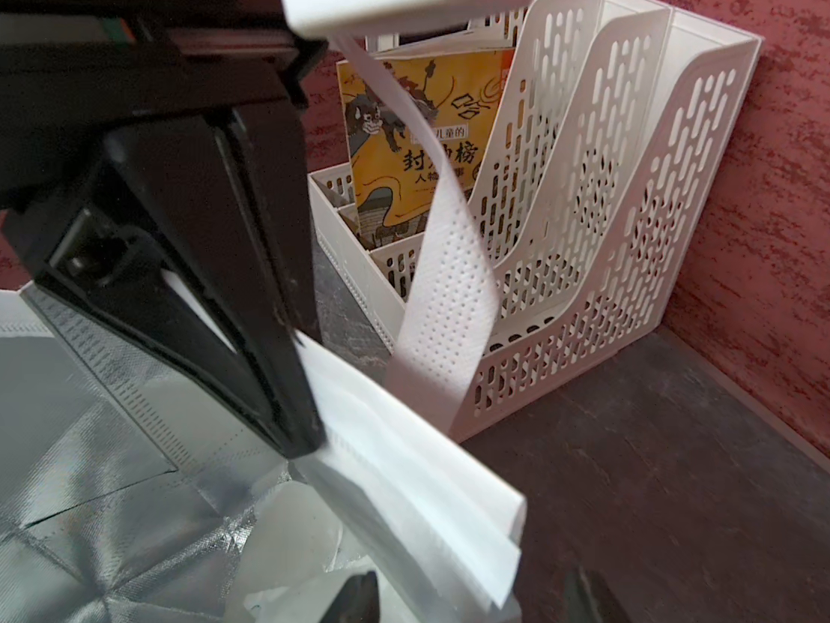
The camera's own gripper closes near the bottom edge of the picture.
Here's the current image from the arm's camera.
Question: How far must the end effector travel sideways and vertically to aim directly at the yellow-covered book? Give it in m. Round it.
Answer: Left by 0.02 m, then up by 0.06 m

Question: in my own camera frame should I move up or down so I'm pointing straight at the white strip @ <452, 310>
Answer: Up

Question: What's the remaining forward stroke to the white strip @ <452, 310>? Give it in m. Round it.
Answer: 0.06 m

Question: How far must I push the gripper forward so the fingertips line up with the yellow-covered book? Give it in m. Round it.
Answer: 0.42 m

